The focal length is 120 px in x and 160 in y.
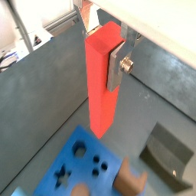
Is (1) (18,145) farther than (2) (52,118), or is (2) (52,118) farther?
(2) (52,118)

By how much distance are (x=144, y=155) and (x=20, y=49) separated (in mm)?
569

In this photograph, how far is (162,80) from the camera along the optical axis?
19.34 inches

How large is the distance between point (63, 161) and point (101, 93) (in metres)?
0.239

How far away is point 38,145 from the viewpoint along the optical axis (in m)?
0.388

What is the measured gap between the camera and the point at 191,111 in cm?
44.3

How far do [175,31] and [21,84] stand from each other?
0.400 meters

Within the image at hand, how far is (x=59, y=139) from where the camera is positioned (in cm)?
41.4

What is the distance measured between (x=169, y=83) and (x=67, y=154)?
17.18 inches

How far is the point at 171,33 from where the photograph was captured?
2.65 inches

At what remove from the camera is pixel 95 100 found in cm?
17.7

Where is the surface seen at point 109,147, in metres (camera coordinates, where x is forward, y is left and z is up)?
(0.402, -0.047, -0.122)

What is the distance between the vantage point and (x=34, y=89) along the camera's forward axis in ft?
1.254

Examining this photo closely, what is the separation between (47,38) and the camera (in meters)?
0.539

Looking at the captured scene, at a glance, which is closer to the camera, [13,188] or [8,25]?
[13,188]

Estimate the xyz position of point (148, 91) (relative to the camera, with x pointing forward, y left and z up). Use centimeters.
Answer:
(51.8, -23.1, 2.4)

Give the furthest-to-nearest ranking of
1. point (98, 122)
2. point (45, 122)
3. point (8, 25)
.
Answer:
1. point (8, 25)
2. point (45, 122)
3. point (98, 122)
